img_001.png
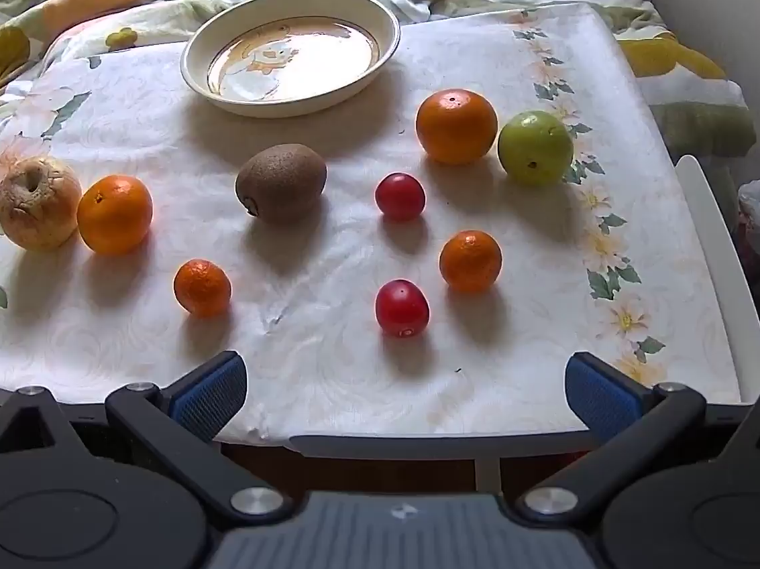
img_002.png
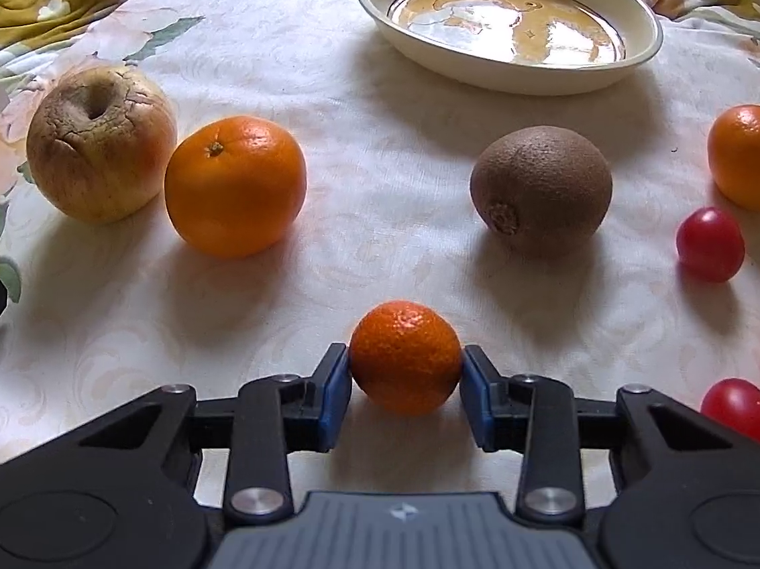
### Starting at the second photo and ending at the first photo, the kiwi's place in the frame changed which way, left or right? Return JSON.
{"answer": "left"}

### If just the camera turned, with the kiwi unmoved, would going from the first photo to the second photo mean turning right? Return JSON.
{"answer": "no"}

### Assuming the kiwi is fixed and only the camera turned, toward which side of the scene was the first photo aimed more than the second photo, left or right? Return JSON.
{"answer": "right"}

